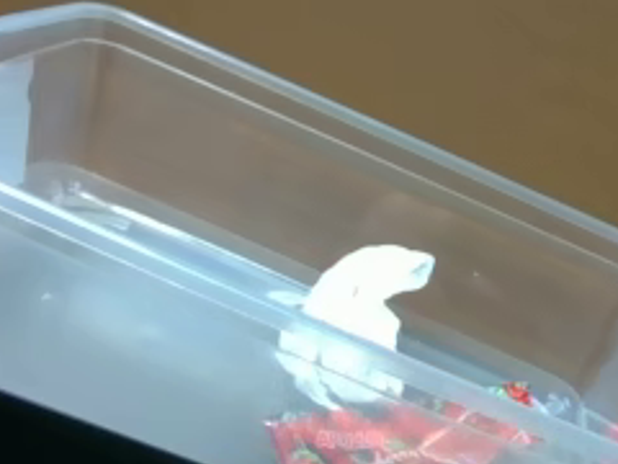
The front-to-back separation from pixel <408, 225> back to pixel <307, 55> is 179 mm.
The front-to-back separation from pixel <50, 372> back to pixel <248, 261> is 154 mm.
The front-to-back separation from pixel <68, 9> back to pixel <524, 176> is 177 mm.
